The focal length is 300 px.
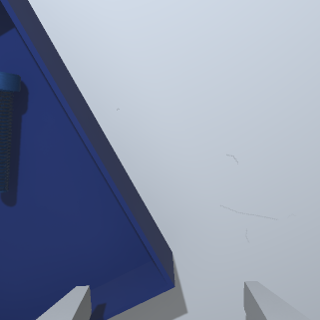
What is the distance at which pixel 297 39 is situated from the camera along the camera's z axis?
167 millimetres

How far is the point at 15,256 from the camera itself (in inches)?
7.36

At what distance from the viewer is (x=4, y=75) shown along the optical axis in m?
0.154

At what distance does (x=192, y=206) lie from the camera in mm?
184

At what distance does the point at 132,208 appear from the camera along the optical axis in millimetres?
152

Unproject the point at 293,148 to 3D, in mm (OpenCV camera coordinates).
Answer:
(80, -7, 177)

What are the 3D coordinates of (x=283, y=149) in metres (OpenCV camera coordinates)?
(0.074, -0.005, 0.177)

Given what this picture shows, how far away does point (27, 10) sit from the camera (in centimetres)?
15.2

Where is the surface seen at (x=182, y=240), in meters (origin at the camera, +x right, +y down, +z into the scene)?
(0.015, 0.052, 0.188)

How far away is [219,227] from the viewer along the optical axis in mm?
186

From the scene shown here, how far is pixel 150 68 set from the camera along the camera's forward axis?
0.170 m

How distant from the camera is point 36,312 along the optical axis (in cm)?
19.4
